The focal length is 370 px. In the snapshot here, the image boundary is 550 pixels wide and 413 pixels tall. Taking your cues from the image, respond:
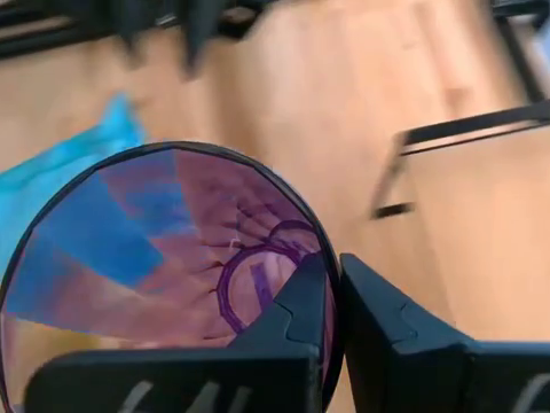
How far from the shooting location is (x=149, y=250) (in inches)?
5.42

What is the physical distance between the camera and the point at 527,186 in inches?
10.61

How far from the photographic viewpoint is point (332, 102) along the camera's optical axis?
477 millimetres

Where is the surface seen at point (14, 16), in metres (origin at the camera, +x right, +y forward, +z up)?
(-0.366, 0.542, 0.267)

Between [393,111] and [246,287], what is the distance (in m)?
0.397

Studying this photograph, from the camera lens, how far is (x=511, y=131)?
0.930 ft

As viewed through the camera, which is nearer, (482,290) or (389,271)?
(482,290)

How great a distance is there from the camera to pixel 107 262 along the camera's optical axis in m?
0.135

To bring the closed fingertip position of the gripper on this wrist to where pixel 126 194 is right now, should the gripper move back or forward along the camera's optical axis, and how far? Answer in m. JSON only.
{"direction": "forward", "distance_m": 0.022}

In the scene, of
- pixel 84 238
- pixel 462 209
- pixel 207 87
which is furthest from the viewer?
pixel 207 87

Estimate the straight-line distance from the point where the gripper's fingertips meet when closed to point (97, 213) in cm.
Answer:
8.3

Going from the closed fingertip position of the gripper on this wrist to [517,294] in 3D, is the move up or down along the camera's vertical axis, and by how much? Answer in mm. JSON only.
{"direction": "down", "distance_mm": 44}

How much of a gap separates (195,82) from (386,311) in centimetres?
49.2

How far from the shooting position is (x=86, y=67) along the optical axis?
531 mm

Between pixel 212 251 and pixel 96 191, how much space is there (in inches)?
1.74

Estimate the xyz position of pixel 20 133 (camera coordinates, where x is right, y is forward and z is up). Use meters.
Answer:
(-0.336, 0.508, 0.096)

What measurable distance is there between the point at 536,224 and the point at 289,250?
0.230 metres

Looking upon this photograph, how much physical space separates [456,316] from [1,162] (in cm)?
55.5

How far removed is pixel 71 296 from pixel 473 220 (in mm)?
258

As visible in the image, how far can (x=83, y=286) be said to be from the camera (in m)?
0.132

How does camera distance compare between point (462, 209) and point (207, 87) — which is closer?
point (462, 209)

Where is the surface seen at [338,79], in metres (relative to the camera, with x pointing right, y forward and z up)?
(0.085, 0.486, 0.168)

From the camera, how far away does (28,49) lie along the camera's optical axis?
542 mm

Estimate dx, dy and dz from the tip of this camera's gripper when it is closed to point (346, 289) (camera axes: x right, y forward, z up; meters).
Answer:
(-0.001, -0.023, 0.000)

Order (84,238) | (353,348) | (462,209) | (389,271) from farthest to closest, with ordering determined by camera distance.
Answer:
(389,271) → (462,209) → (84,238) → (353,348)

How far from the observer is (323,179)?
1.472 ft

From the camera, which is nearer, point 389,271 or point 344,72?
point 389,271
